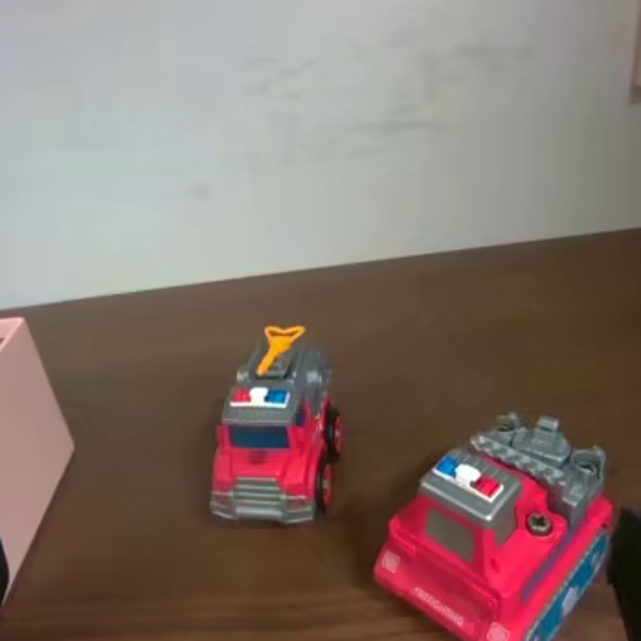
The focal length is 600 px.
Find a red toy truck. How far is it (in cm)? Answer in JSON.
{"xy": [494, 550], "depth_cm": 22.2}
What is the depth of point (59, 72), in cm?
54.2
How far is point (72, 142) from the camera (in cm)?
57.1
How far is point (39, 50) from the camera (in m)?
0.533
